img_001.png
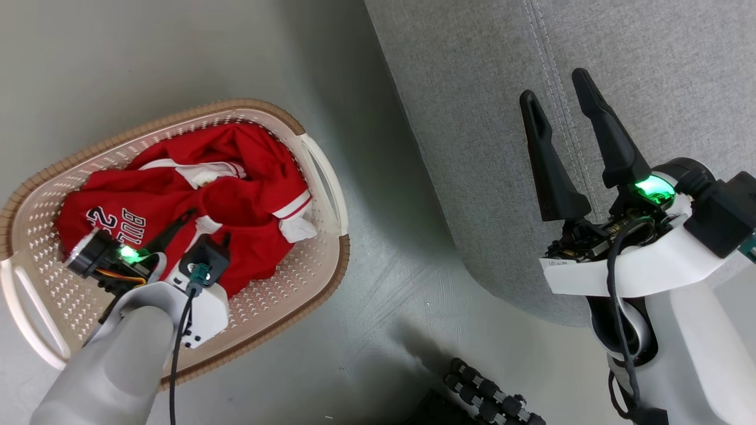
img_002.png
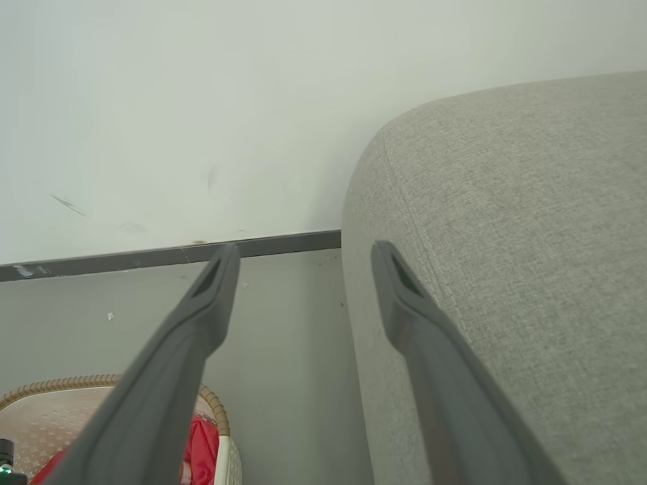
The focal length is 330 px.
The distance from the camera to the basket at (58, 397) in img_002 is 33.2 centimetres.
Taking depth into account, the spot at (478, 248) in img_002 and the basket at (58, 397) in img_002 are 43.4 centimetres apart.
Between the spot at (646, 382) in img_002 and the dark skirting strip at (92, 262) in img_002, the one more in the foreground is the spot at (646, 382) in img_002.
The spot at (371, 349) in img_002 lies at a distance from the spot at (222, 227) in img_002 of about 40.9 centimetres.
